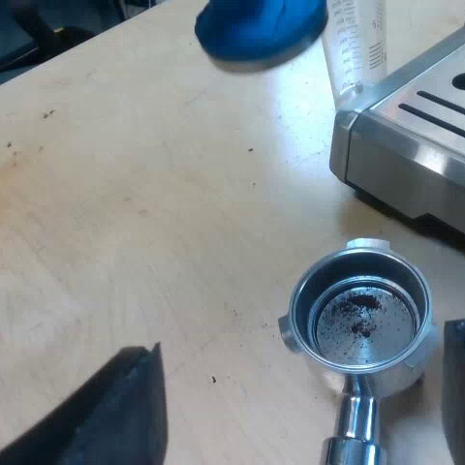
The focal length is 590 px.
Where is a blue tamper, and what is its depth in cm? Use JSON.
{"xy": [262, 29], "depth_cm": 20.7}
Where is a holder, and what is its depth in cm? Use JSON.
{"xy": [363, 320], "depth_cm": 26.2}
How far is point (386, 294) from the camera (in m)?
0.27
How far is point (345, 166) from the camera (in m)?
0.36
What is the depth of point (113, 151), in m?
0.47
